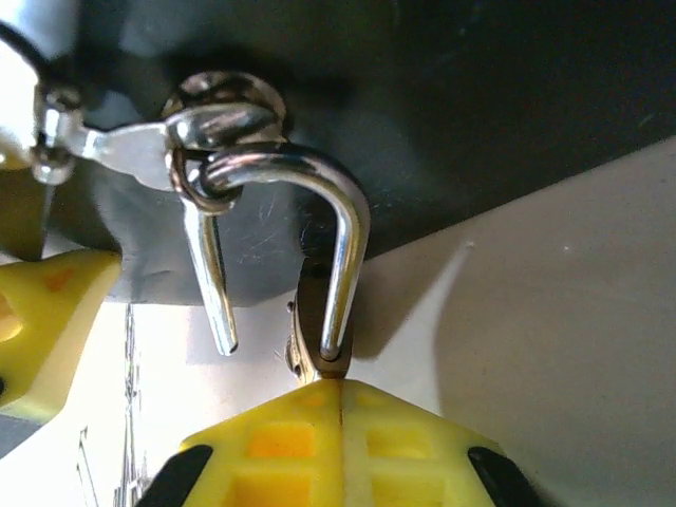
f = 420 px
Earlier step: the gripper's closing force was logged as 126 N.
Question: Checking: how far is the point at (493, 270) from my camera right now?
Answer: roughly 79 mm

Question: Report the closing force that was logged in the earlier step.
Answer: 126 N

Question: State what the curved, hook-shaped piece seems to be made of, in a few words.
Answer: Shiny metal

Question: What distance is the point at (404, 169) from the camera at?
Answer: roughly 71 mm

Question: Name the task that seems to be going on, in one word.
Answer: Unlocking

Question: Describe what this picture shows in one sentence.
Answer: Yellow gripper fingers are at the edge of the view, near an open metal shackle hooked through a shiny latch on a dark surface, with a pale surface below.

